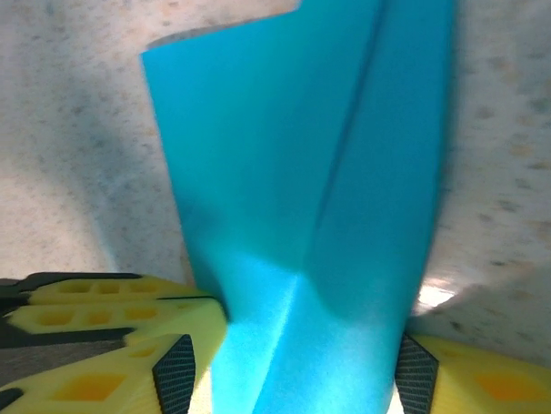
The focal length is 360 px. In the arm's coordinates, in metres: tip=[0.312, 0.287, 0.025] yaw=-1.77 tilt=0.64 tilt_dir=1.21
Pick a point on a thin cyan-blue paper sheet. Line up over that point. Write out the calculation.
Thin cyan-blue paper sheet: at (301, 119)
Where the gripper would land: (319, 327)
Error right in the picture ≈ -0.006 m
Error up in the picture ≈ 0.057 m
Picture right, in the arm's axes = (cos(yaw), sin(yaw)) = (cos(-1.77), sin(-1.77)) = (-0.198, -0.980)
Picture up, in the arm's axes = (-sin(yaw), cos(yaw)) = (0.980, -0.198)
Move = error right * picture right + error up * picture up = -0.006 * (-0.198, -0.980) + 0.057 * (0.980, -0.198) = (0.057, -0.005) m
Goal = tip + move = (0.312, 0.287) + (0.057, -0.005) = (0.369, 0.282) m
Distance to move = sqrt(0.057^2 + (-0.005)^2) = 0.057 m
Lined up to begin with (within 0.02 m)? 0.057 >= 0.02, so no
